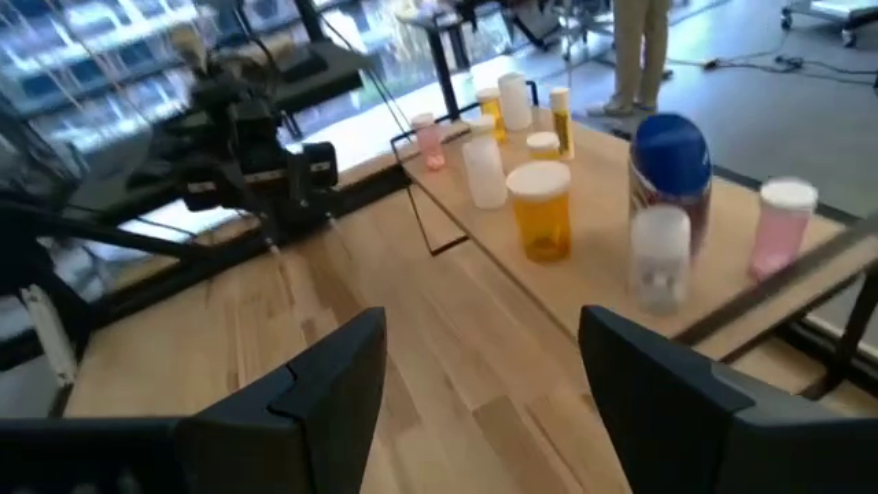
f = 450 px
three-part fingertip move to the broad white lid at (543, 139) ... 2.7 inches right; 0.4 inches up; 11.0 inches forward
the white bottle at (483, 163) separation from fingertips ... 11.8 inches
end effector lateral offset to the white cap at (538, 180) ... 2.1 inches right
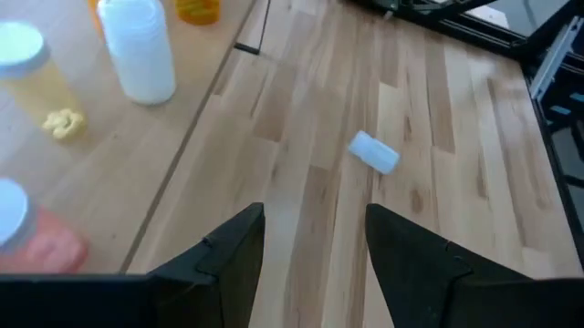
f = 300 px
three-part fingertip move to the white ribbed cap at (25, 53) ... 5.0 inches left; 2.3 inches up; 1.5 inches forward
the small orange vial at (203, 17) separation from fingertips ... 8.2 inches
